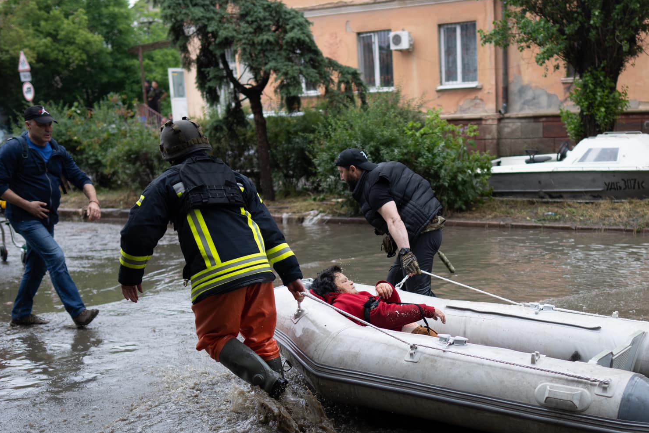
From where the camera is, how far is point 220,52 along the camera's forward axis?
48.3ft

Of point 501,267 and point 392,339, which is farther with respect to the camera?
point 501,267

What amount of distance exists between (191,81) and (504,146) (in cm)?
1095

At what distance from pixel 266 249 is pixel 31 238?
3.21 m

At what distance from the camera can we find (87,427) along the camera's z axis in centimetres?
478

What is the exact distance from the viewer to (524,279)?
26.8 feet

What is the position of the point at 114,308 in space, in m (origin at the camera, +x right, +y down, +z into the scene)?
(-2.19, 0.96, 8.06)

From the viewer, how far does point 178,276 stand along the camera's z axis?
9656mm

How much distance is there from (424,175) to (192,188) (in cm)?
880

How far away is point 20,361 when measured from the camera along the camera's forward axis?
245 inches

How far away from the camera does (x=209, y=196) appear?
4.27 m

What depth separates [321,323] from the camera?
4815mm

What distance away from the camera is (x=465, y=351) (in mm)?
4171

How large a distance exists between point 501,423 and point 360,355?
3.03 feet

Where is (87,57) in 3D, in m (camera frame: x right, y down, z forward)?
(-10.89, -7.30, 35.98)

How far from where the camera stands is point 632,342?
441 centimetres

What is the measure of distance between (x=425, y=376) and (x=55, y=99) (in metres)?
35.8

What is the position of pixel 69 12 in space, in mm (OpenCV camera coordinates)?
(-12150, -9725, 37475)

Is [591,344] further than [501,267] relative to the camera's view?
No

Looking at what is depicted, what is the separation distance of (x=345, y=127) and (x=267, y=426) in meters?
9.40

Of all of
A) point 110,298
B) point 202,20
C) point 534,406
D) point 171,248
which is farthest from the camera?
point 202,20

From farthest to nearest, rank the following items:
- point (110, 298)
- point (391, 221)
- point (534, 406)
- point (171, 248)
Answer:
point (171, 248)
point (110, 298)
point (391, 221)
point (534, 406)
